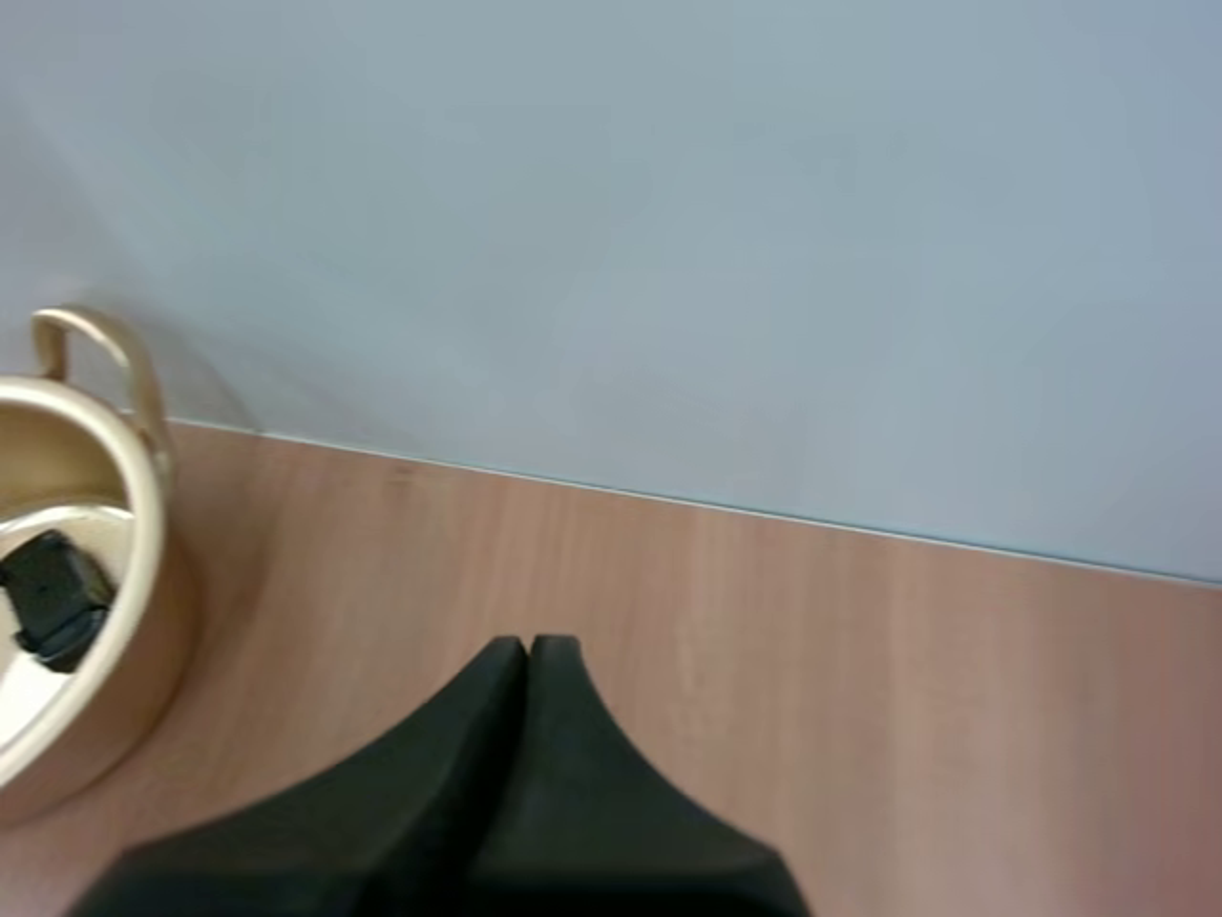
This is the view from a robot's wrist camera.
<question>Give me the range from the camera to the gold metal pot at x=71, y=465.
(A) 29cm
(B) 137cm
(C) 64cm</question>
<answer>A</answer>
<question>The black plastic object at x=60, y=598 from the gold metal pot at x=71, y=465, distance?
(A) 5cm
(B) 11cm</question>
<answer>A</answer>
